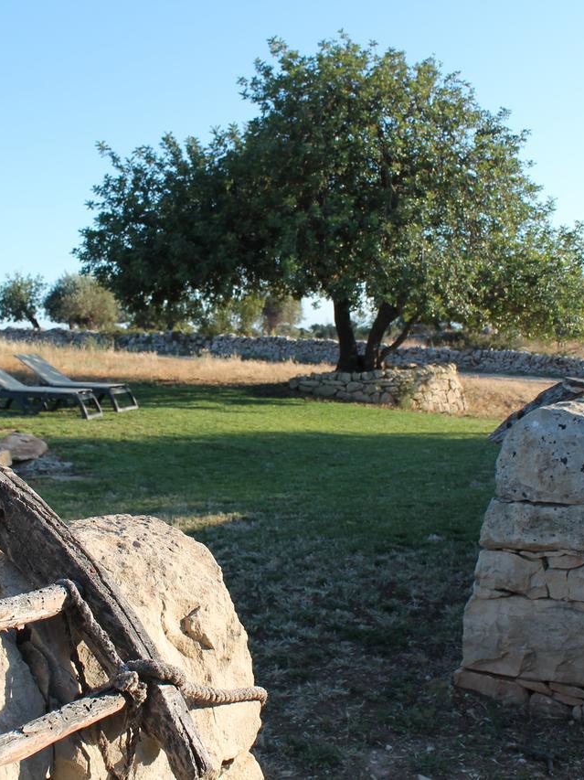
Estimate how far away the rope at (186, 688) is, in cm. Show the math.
Opposite edges: (122, 667), (264, 704)
Real size ≈ 38.9 cm
Apparent size = √((264 − 122)² + (704 − 667)²) = 147 px
Focal length ≈ 840 px
Distance from the camera = focal length × real size ÷ apparent size = 840 × 38.9 ÷ 147 = 222.3 cm
